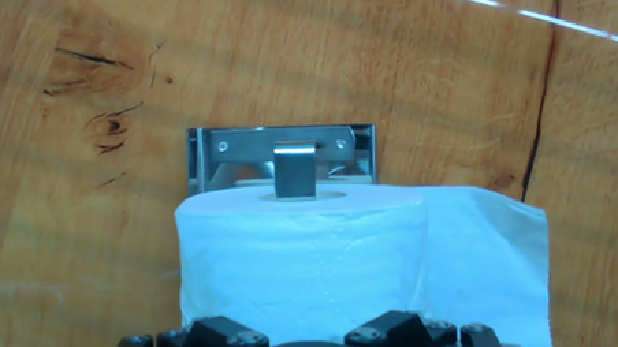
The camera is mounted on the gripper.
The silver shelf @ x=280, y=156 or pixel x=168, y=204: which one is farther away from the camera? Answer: Pixel x=168, y=204 is the farther one.
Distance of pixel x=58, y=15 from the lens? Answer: About 33.8 centimeters from the camera.
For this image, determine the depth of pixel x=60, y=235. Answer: Estimated at 34.3 centimeters.
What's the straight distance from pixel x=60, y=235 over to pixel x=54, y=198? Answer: About 2.1 centimeters, straight-line.
